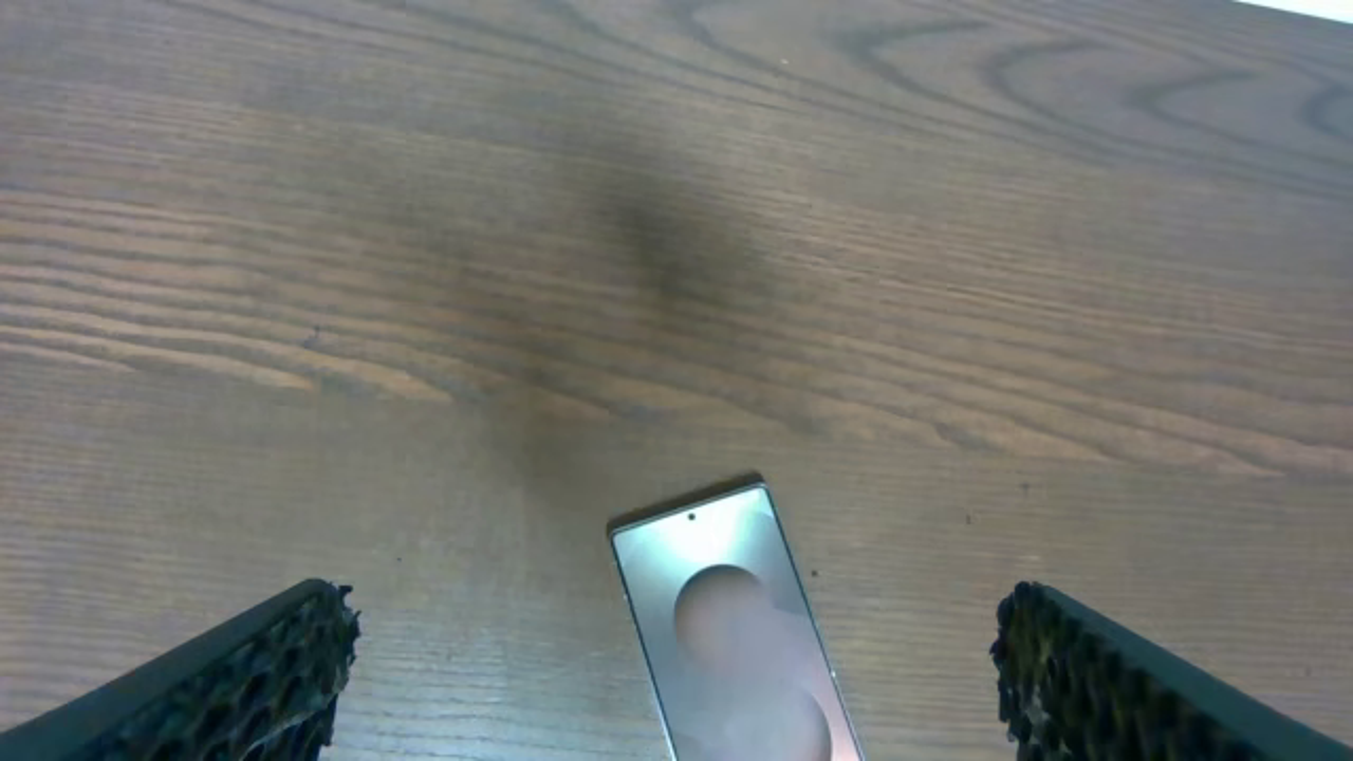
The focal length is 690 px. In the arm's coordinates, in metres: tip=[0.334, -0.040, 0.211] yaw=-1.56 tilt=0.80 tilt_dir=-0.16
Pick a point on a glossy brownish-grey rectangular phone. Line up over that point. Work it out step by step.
Glossy brownish-grey rectangular phone: at (740, 669)
Going straight down, the gripper lands at: (591, 618)
Offset right in the picture ≈ 0.064 m
Offset up in the picture ≈ -0.021 m
Picture right, in the arm's axes = (cos(yaw), sin(yaw)) = (cos(-1.56), sin(-1.56)) = (0.011, -1.000)
Picture up, in the arm's axes = (-sin(yaw), cos(yaw)) = (1.000, 0.011)
Move = offset right × picture right + offset up × picture up = 0.064 × (0.011, -1.000) + (-0.021) × (1.000, 0.011) = (-0.020, -0.064) m
New position = tip + move = (0.334, -0.040) + (-0.020, -0.064) = (0.314, -0.104) m
Length of the move = √((-0.020)² + (-0.064)²) = 0.067 m
Lined up to begin with (within 0.02 m)? 0.067 ≥ 0.02, so no
